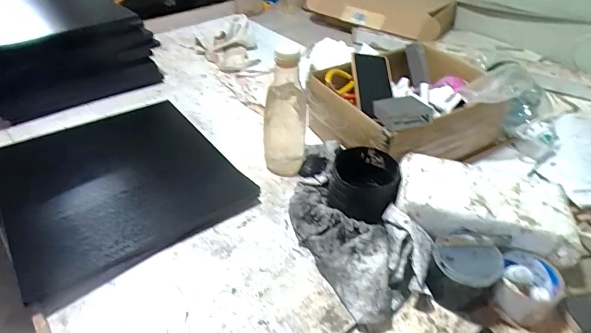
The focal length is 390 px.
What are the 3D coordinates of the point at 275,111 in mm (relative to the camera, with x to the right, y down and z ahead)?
(-33, -94, 662)

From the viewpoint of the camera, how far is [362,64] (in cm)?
86.8

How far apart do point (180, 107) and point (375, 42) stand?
23.89 inches

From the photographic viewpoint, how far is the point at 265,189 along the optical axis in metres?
0.700

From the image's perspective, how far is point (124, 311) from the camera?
50.2 centimetres

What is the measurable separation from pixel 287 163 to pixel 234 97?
0.355 m

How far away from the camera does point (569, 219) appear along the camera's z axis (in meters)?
0.534

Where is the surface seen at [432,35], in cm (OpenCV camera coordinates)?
(39.3, -37.3, 110.8)

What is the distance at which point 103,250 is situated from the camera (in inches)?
21.65

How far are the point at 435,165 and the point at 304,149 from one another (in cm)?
26.8

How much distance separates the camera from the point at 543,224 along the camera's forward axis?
521 millimetres

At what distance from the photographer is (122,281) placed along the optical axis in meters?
0.534

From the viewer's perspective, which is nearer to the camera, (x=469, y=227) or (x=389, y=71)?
(x=469, y=227)

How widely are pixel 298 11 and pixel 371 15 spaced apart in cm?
50.4

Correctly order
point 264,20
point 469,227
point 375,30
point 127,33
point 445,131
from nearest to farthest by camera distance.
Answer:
point 469,227 < point 445,131 < point 127,33 < point 375,30 < point 264,20

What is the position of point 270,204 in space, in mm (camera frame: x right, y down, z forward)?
(-43, 66, 676)

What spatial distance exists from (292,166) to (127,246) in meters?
0.319

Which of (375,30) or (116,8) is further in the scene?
(375,30)

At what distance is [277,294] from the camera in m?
0.531

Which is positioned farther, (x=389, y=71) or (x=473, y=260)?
(x=389, y=71)

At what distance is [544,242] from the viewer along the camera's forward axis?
0.524 meters

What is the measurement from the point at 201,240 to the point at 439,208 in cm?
35.6

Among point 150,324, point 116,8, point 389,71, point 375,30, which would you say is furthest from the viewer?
point 375,30
